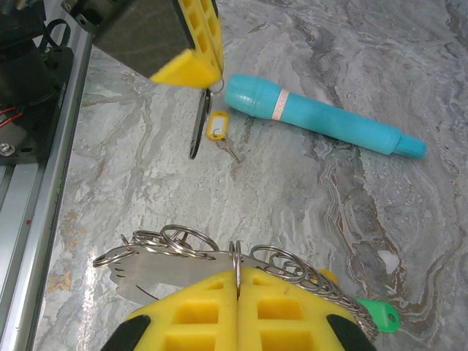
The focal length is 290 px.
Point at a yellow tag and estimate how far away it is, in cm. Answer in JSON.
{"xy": [216, 131], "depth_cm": 32.6}
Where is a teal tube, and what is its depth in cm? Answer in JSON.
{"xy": [259, 98], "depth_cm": 32.1}
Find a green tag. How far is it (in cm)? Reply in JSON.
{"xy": [384, 314], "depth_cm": 22.3}
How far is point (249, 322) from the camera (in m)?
0.061
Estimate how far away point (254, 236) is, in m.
0.261
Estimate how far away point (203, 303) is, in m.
0.072
